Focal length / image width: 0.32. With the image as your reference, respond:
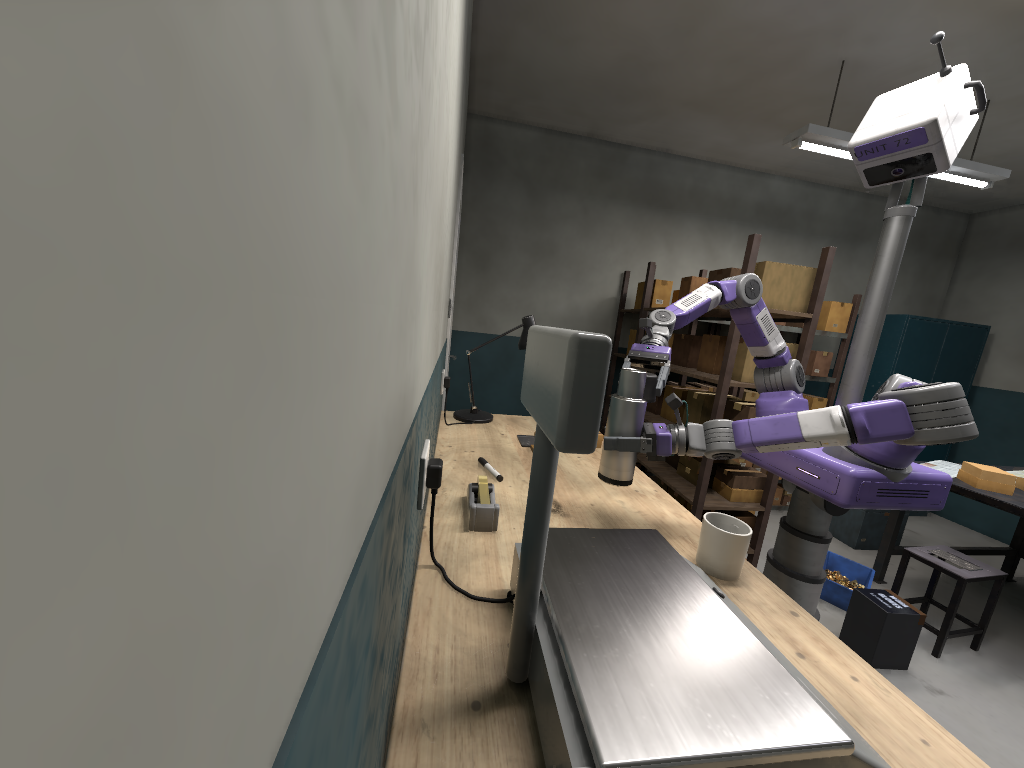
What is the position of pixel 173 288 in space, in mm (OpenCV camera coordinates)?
(-47, -13, 50)

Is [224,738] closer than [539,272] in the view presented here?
Yes

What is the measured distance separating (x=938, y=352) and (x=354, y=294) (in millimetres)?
4497

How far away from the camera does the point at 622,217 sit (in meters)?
2.83

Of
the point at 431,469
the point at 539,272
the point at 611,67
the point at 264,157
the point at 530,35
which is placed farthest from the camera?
the point at 539,272

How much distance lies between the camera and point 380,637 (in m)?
0.27

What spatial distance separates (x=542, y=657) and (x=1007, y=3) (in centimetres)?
271.8

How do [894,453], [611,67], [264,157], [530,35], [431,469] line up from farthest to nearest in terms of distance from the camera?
[611,67], [530,35], [894,453], [431,469], [264,157]

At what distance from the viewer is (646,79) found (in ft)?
6.60

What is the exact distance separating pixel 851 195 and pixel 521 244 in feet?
9.36

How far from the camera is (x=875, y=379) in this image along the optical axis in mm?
3018

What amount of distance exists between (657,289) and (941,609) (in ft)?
7.45

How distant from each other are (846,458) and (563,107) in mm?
2498

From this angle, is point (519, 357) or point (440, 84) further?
point (519, 357)

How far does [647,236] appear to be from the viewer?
9.457ft

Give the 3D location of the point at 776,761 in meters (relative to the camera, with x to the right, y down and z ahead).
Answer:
(0.214, 0.306, 0.296)

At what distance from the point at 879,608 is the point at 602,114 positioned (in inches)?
118.74

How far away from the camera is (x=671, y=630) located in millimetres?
405

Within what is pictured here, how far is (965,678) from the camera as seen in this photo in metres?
1.60

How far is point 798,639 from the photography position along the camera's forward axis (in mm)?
548

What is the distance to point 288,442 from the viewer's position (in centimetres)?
9.1

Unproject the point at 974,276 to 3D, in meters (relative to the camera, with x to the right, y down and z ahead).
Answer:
(4.076, -0.947, 3.220)

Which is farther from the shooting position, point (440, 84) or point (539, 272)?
point (539, 272)
